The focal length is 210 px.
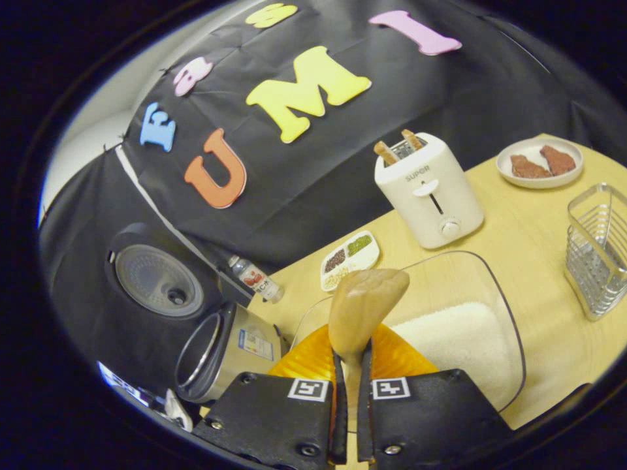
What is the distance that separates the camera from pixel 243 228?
2.598 ft

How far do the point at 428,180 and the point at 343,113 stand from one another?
0.414m

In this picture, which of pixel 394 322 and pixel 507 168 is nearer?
pixel 394 322

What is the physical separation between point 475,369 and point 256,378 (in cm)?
20.2

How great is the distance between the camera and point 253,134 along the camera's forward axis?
0.612 metres

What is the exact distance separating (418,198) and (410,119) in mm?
366

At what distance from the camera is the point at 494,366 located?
100 millimetres

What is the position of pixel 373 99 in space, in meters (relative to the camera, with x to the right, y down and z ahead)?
(0.148, -0.432, 0.451)

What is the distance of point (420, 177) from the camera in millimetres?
248

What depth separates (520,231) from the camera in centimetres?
20.1

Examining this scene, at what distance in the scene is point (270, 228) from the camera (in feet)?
2.524

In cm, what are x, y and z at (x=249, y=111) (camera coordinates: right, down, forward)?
(-23.8, -47.4, 57.5)

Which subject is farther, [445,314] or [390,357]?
[445,314]

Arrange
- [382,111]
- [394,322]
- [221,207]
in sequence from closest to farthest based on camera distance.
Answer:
1. [394,322]
2. [382,111]
3. [221,207]

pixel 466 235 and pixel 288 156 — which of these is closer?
pixel 466 235

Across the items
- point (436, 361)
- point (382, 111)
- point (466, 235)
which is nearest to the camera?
point (436, 361)

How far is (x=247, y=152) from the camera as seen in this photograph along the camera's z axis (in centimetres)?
64.8

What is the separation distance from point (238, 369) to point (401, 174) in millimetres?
363

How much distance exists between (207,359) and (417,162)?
1.340 ft

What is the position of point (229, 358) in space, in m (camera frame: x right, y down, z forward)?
(-0.113, 0.171, 0.205)

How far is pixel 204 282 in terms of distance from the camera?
33.5cm

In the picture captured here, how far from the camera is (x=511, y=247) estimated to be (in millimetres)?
201

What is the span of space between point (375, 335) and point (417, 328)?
6.19 inches
